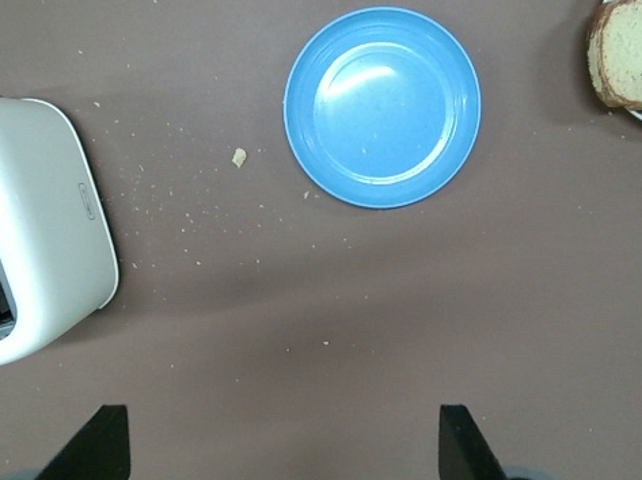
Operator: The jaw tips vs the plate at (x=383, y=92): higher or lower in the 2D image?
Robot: lower
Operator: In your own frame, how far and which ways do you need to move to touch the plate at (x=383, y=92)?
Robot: 3.0in to the right / 6.1in up / 15.3in forward
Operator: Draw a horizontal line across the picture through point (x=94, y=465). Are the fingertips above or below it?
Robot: above
